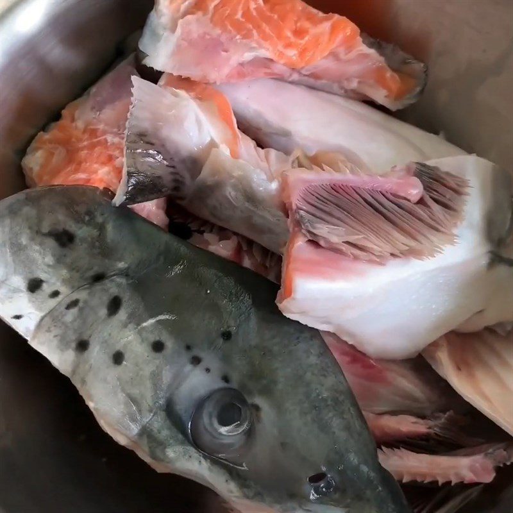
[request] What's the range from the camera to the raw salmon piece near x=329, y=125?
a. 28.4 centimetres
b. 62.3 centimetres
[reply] a
